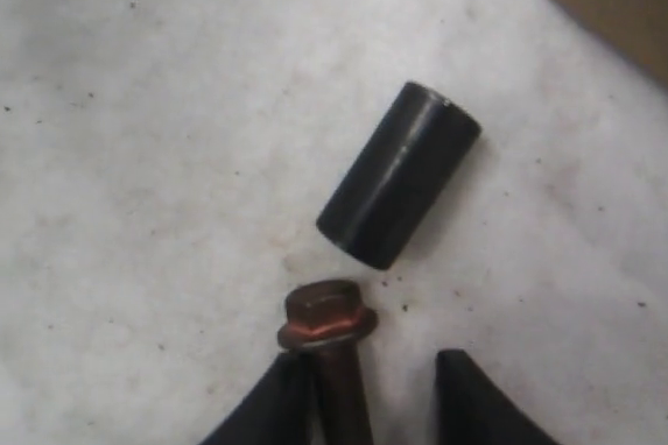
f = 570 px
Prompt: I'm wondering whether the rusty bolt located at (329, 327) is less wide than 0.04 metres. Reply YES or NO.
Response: YES

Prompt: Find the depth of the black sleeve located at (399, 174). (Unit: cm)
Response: 10.5

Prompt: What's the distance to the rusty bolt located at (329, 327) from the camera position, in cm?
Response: 10.8

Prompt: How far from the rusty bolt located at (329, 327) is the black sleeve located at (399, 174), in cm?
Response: 3.2

